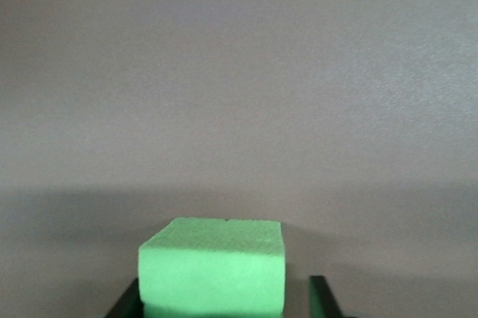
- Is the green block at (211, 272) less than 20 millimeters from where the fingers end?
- No
